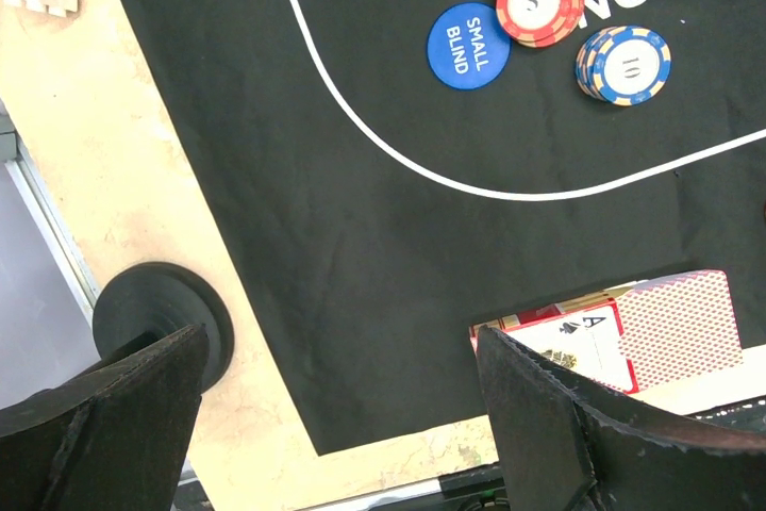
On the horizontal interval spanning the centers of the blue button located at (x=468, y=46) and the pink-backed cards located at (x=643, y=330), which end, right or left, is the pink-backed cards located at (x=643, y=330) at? right
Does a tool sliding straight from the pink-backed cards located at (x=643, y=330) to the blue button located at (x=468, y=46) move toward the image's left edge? yes
